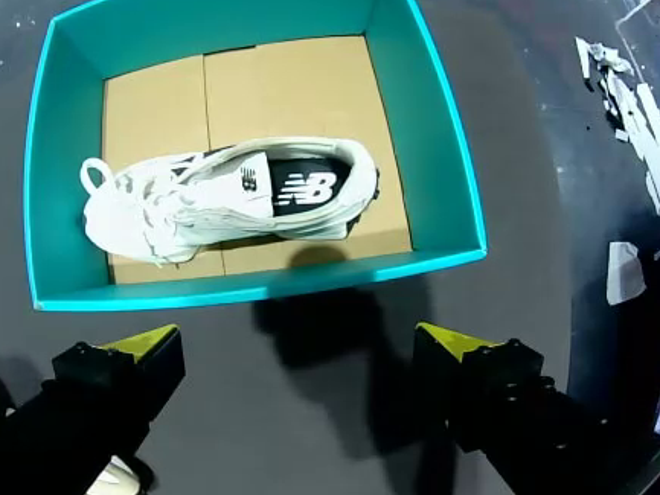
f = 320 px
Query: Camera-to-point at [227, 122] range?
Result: 334 millimeters
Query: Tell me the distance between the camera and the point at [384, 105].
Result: 359 millimeters
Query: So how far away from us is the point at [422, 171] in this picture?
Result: 303 millimeters
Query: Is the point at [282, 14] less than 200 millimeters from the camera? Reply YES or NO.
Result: NO
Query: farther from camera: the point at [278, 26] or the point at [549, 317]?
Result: the point at [549, 317]
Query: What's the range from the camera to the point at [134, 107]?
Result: 316 millimeters
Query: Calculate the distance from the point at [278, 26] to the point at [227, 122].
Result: 133 millimeters
